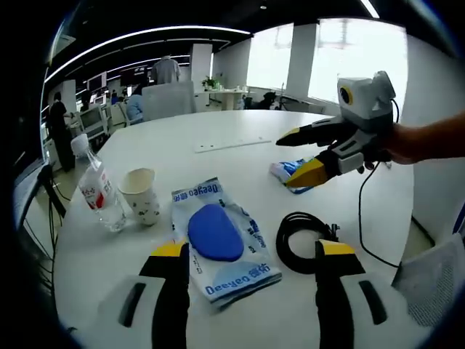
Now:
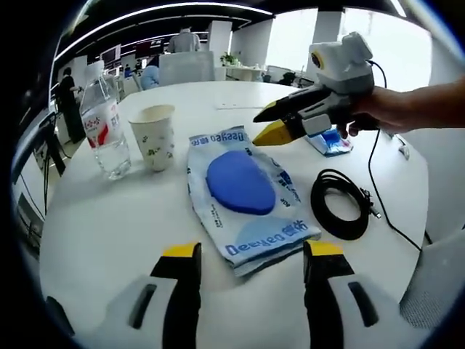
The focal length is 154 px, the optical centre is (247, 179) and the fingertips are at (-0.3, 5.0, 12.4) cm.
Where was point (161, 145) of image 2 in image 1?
[148, 208]
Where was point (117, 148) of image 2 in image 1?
[113, 208]
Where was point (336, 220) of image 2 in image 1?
[297, 259]
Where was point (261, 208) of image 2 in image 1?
[232, 256]
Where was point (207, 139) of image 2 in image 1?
[186, 195]
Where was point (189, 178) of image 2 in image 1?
[174, 234]
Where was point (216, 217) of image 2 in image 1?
[197, 265]
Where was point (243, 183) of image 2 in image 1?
[216, 236]
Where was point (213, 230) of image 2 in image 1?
[195, 276]
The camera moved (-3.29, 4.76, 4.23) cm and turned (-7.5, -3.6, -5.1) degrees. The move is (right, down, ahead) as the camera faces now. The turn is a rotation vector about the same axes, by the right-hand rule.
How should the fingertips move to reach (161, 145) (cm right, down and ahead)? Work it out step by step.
Match in image 1: (148, 208)
Lens distortion: too large to triangulate
Estimated depth ≈ 17.3 cm
Right of the camera ≈ -11.0 cm
Down from the camera ≈ -4.3 cm
Offset = (right, down, depth) - fingertips = (-11.0, -4.3, 17.3) - (-0.3, 5.0, 12.4) = (-10.7, -9.3, 4.9) cm
Is that point where the fingertips would close? no
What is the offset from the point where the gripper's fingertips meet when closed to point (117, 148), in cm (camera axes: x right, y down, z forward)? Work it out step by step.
Match in image 1: (113, 208)
Lens distortion: too large to triangulate
Estimated depth ≈ 15.4 cm
Right of the camera ≈ -18.1 cm
Down from the camera ≈ -4.2 cm
Offset = (right, down, depth) - fingertips = (-18.1, -4.2, 15.4) - (-0.3, 5.0, 12.4) = (-17.8, -9.2, 3.0) cm
Is that point where the fingertips would close? no
